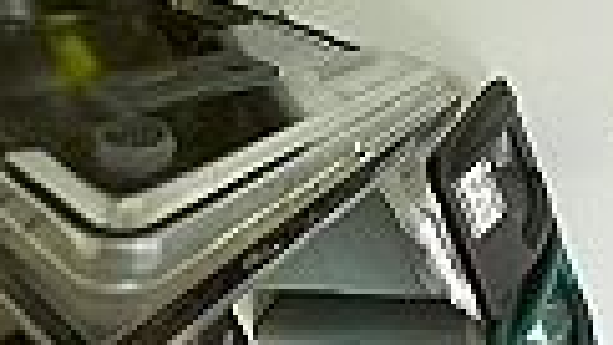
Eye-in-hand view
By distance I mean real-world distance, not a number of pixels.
The segment joining pixel <88, 205> and pixel <590, 317> has a length of 1243 mm.
The segment joining pixel <514, 220> and pixel <493, 32> has a length of 569 mm.
The segment joining pixel <438, 337> and pixel <478, 134> has a length of 408 mm.
Seen from the camera, of pixel <88, 205> and pixel <514, 220> the further one is pixel <514, 220>.
